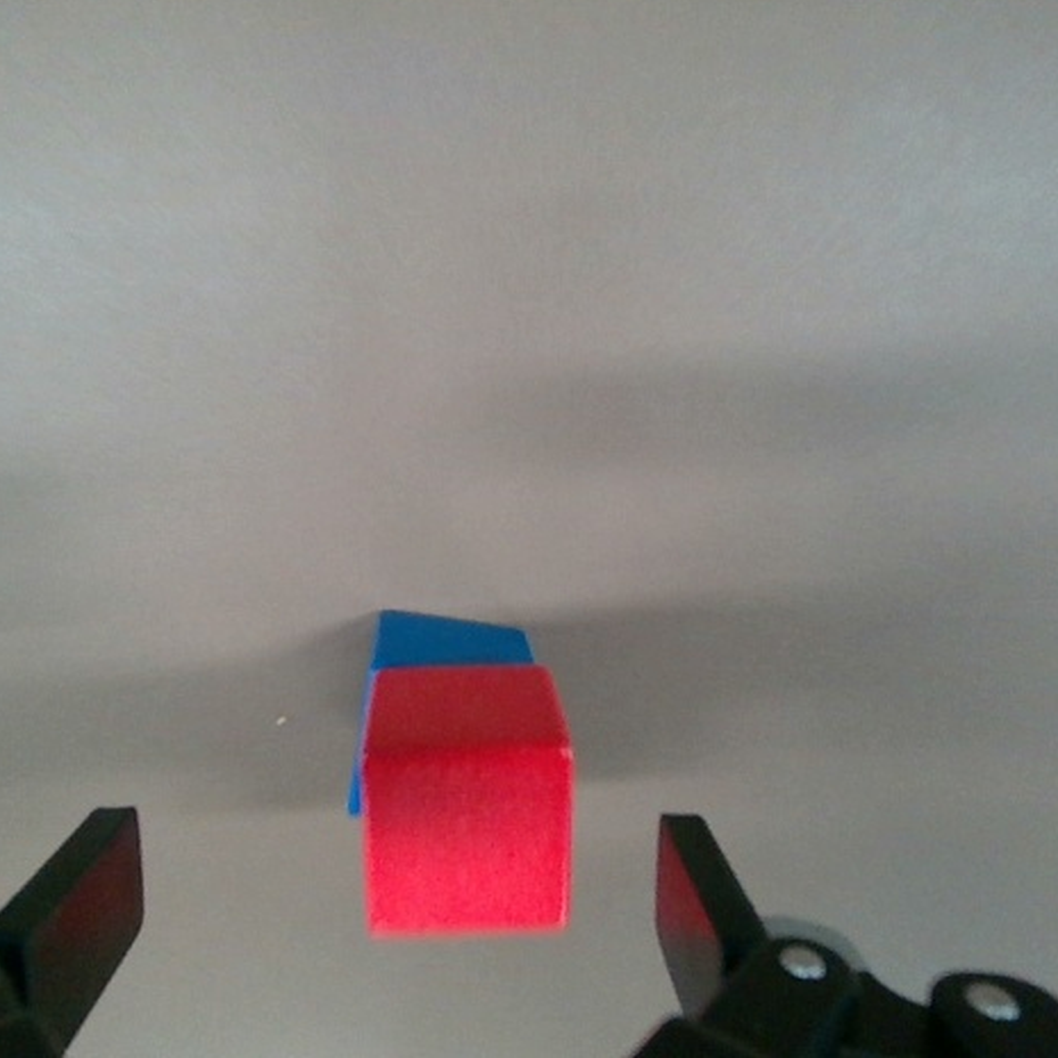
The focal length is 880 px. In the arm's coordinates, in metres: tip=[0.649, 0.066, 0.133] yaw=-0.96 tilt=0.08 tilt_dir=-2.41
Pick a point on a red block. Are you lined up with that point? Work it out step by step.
Red block: at (467, 831)
Going straight down, the gripper lands at: (418, 728)
Error right in the picture: about 0.012 m
Error up in the picture: about -0.022 m
Picture right, in the arm's axes = (cos(yaw), sin(yaw)) = (cos(-0.96), sin(-0.96)) = (0.574, -0.819)
Picture up, in the arm's axes = (-sin(yaw), cos(yaw)) = (0.819, 0.574)
Move = error right * picture right + error up * picture up = 0.012 * (0.574, -0.819) + (-0.022) * (0.819, 0.574) = (-0.011, -0.022) m
Target = tip + move = (0.649, 0.066) + (-0.011, -0.022) = (0.638, 0.044) m
Distance to move = sqrt((-0.011)^2 + (-0.022)^2) = 0.025 m
Lined up (within 0.02 m)? 0.025 >= 0.02, so no
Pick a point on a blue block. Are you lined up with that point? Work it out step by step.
Blue block: at (447, 642)
Going straight down, the gripper lands at: (418, 728)
Error right in the picture: about 0.007 m
Error up in the picture: about -0.002 m
Picture right, in the arm's axes = (cos(yaw), sin(yaw)) = (cos(-0.96), sin(-0.96)) = (0.574, -0.819)
Picture up, in the arm's axes = (-sin(yaw), cos(yaw)) = (0.819, 0.574)
Move = error right * picture right + error up * picture up = 0.007 * (0.574, -0.819) + (-0.002) * (0.819, 0.574) = (0.002, -0.007) m
Target = tip + move = (0.649, 0.066) + (0.002, -0.007) = (0.651, 0.059) m
Distance to move = sqrt(0.002^2 + (-0.007)^2) = 0.007 m
Lined up (within 0.02 m)? 0.007 < 0.02, so yes
